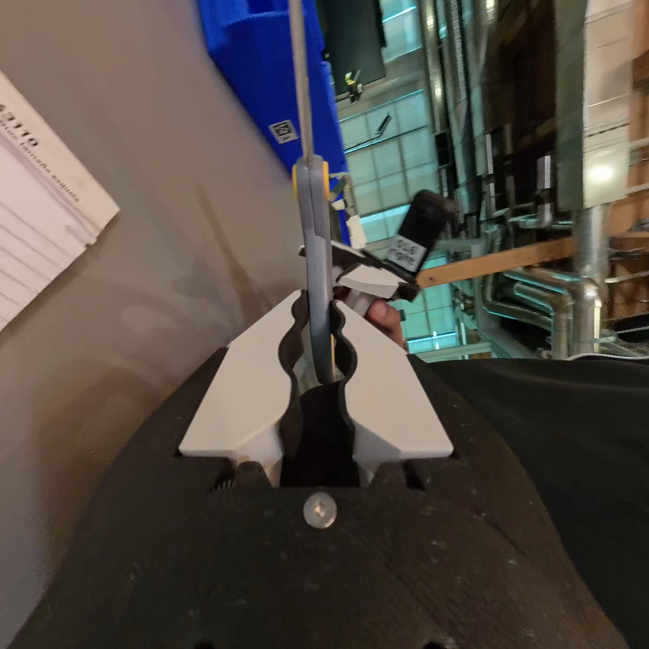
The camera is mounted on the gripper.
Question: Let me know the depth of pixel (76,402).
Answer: The depth is 104 millimeters.

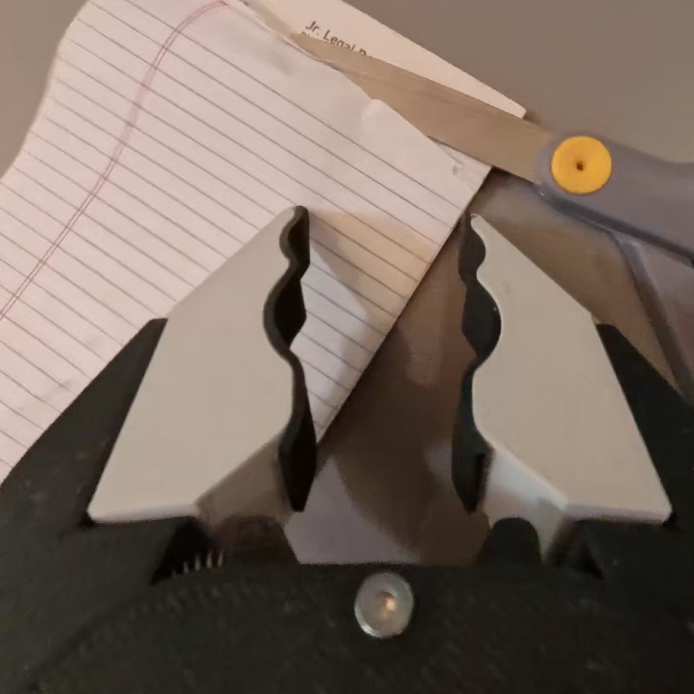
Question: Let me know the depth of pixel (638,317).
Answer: The depth is 140 millimeters.

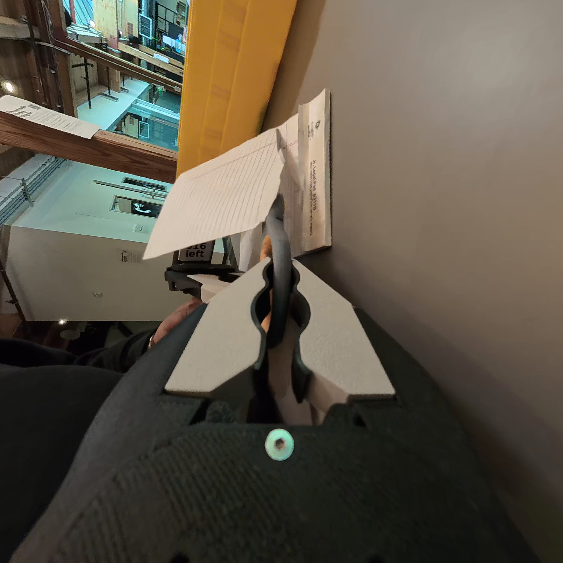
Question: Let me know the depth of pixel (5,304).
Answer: The depth is 3795 millimeters.

